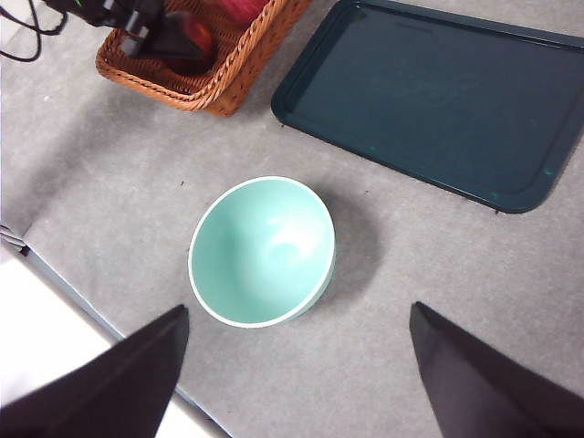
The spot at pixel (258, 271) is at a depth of 0.362 meters.
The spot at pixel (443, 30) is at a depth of 0.391 meters.
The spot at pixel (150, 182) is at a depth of 0.450 meters.
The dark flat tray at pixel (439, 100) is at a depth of 0.365 meters.
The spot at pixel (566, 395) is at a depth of 0.073 meters.
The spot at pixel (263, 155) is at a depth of 0.413 meters.
